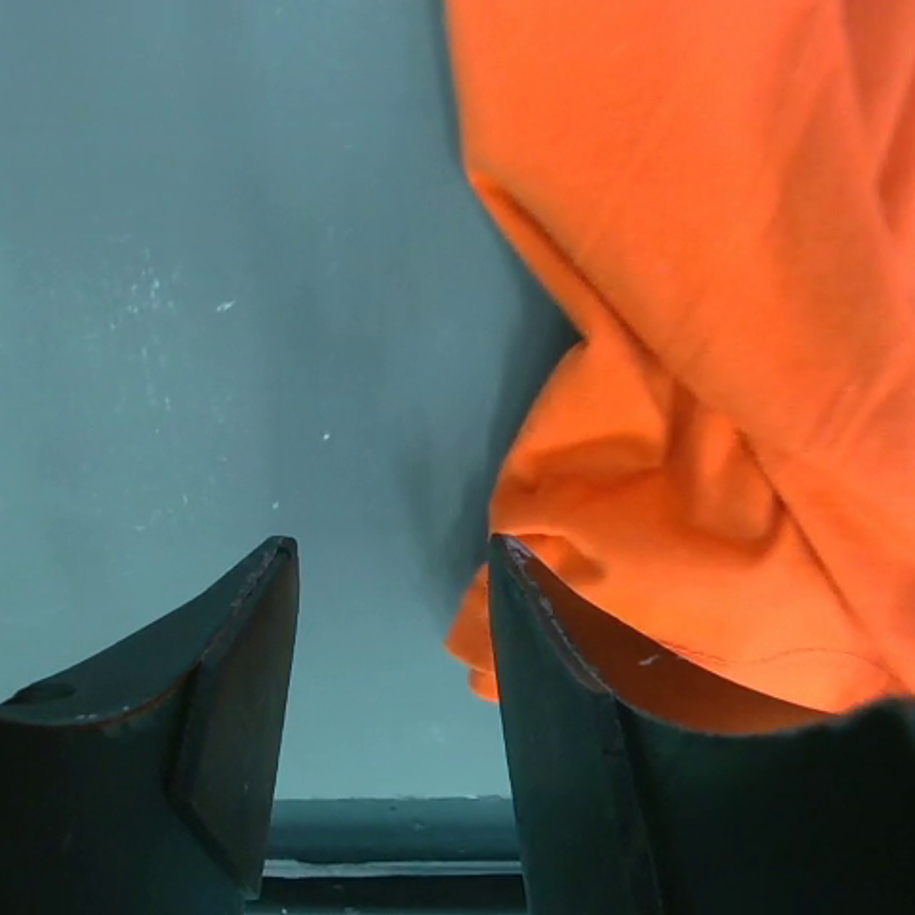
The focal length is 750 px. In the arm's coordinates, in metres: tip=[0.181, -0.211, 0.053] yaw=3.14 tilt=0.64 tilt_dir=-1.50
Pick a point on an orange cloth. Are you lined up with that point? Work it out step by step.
Orange cloth: pixel (742, 185)
Going straight down, the gripper lands at: (400, 496)
Error right in the image ≈ 0.067 m
Error up in the image ≈ 0.070 m
Image right, in the arm's axes = (cos(yaw), sin(yaw)) = (cos(3.14), sin(3.14)) = (-1.000, 0.002)
Image up, in the arm's axes = (-sin(yaw), cos(yaw)) = (-0.002, -1.000)
Move = error right * image right + error up * image up = 0.067 * (-1.000, 0.002) + 0.070 * (-0.002, -1.000) = (-0.067, -0.070) m
Goal = tip + move = (0.181, -0.211) + (-0.067, -0.070) = (0.114, -0.281) m
Distance to move = sqrt((-0.067)^2 + (-0.070)^2) = 0.097 m
Lined up (within 0.02 m)? 0.097 >= 0.02, so no
